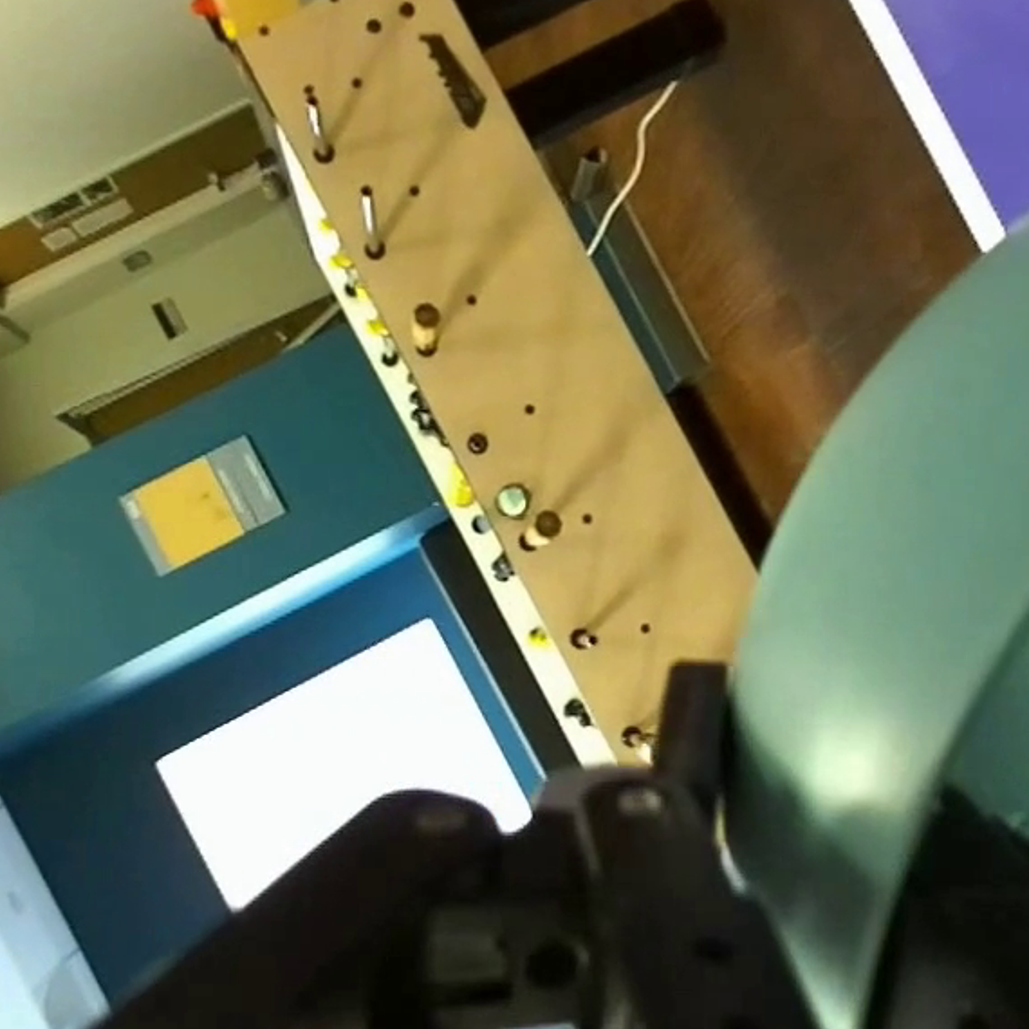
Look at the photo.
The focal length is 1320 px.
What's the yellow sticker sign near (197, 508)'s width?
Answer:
Approximately 246 millimeters
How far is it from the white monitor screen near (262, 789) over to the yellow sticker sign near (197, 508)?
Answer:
Approximately 1043 millimeters
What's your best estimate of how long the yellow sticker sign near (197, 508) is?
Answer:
Approximately 390 millimeters
